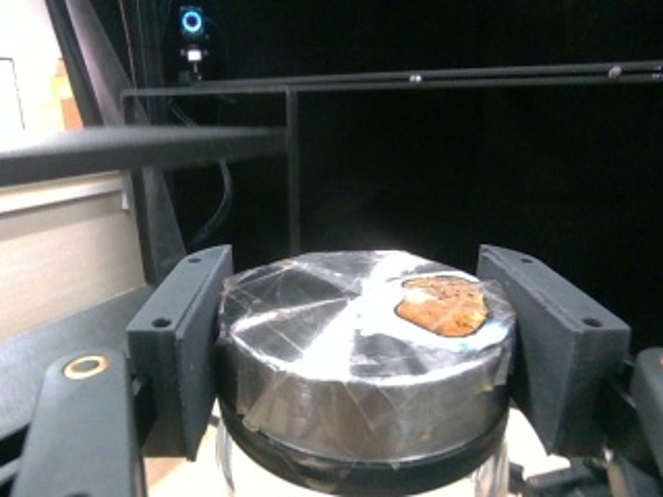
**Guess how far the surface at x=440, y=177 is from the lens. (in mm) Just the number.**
1181

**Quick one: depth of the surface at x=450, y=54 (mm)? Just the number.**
1092

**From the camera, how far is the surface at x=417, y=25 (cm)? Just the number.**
111.8

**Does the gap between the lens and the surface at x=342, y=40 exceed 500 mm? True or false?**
True

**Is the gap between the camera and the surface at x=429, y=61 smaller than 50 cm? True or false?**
False

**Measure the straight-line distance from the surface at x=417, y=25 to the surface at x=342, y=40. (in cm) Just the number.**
20.5

